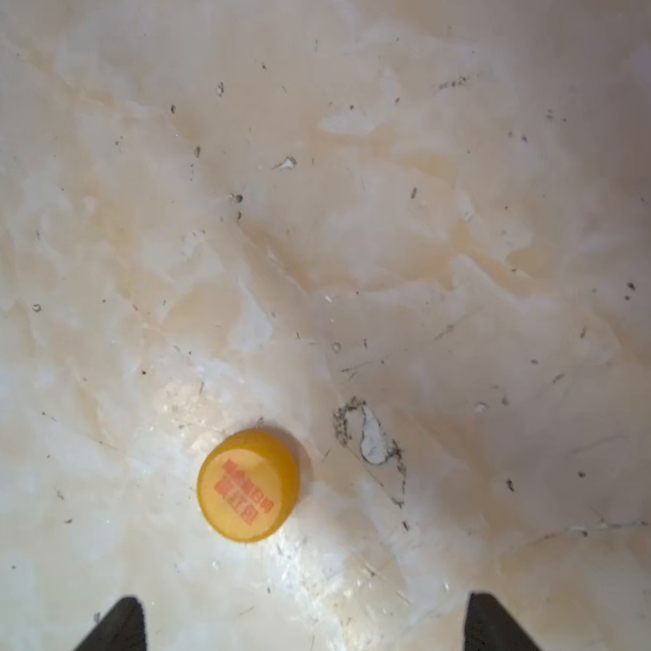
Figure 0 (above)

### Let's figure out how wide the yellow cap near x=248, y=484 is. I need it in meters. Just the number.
0.032

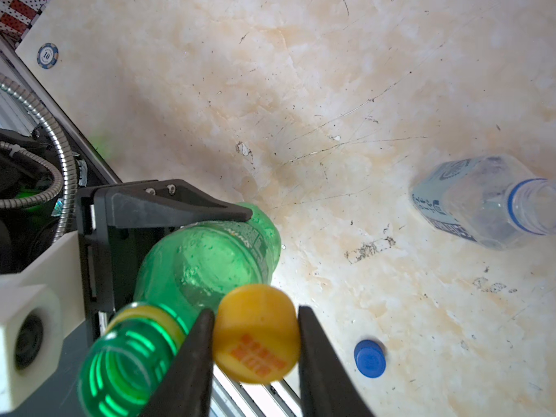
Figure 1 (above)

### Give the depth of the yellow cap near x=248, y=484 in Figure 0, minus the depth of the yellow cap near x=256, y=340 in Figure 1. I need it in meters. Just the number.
0.063

